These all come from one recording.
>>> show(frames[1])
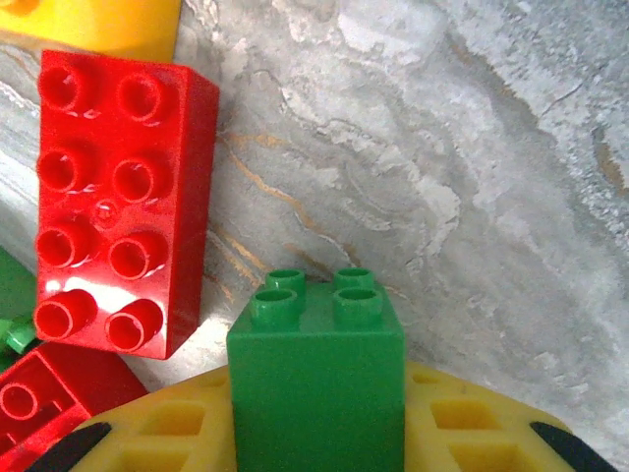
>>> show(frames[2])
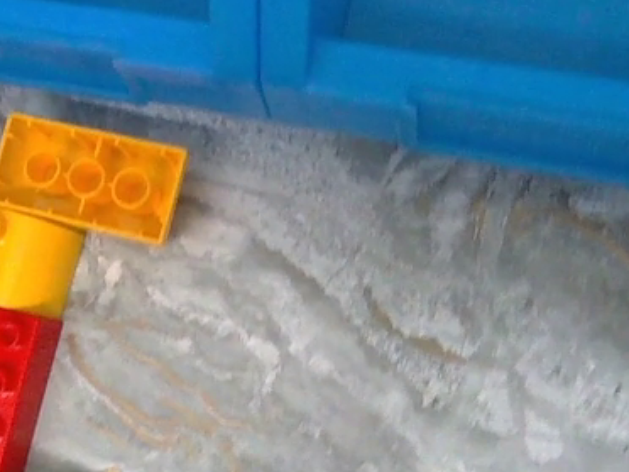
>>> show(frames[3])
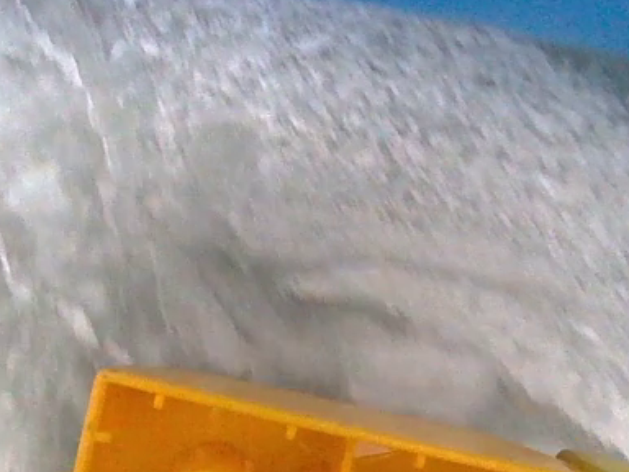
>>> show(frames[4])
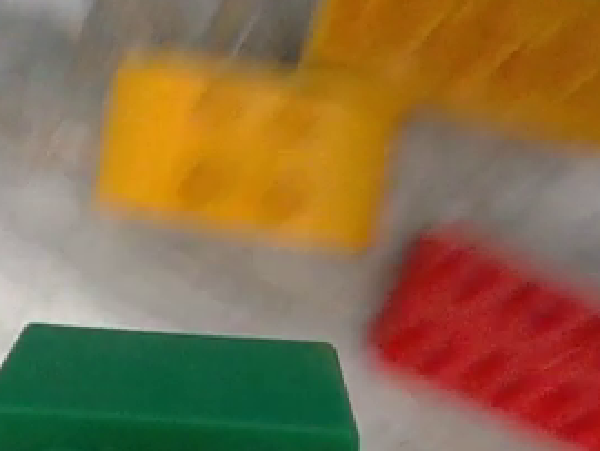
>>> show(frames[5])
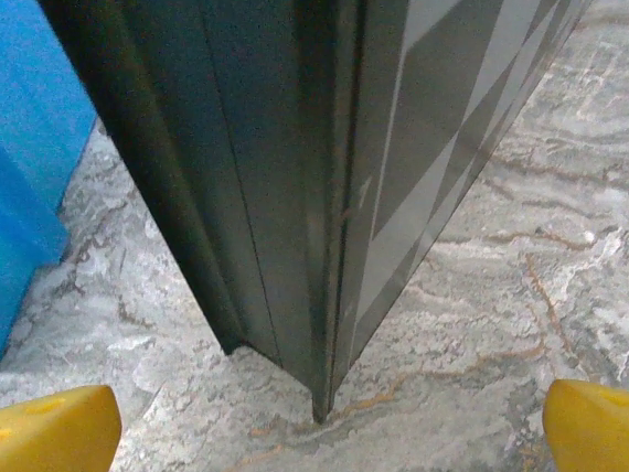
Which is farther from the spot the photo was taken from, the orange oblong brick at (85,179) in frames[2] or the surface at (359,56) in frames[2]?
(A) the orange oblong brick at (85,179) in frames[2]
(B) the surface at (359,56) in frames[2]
A
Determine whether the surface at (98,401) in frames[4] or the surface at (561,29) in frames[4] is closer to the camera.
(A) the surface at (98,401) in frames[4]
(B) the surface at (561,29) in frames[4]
A
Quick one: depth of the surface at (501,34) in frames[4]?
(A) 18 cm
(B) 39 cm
A
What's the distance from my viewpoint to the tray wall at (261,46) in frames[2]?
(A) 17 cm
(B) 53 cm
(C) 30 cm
A
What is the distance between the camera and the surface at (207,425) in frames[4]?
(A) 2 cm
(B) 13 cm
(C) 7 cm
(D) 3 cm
C
